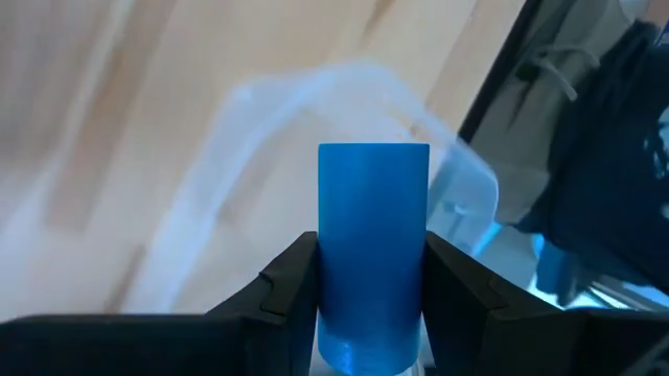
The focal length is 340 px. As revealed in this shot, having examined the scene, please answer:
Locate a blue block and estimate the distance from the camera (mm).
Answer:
(373, 245), 86 mm

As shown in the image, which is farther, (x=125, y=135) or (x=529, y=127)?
(x=529, y=127)

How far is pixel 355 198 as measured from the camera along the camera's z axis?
0.09 metres

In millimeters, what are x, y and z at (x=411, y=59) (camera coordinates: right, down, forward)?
(52, -92, 235)

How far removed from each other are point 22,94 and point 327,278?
141 millimetres

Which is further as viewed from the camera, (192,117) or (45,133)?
(192,117)

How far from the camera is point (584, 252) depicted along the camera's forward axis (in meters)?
0.56

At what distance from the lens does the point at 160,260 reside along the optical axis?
187mm

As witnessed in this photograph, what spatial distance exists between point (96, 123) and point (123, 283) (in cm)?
8.6

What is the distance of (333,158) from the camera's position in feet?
0.28

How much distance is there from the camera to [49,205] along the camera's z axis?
0.15 meters

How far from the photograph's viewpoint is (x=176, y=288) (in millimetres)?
198

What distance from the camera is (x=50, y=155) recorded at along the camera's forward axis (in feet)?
0.47

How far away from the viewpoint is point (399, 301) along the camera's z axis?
0.09 metres

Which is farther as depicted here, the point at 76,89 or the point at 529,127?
the point at 529,127

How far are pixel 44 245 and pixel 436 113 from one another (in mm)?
259

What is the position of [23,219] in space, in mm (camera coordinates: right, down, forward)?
(-137, 13, 146)

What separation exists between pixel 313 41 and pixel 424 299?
15.5 cm
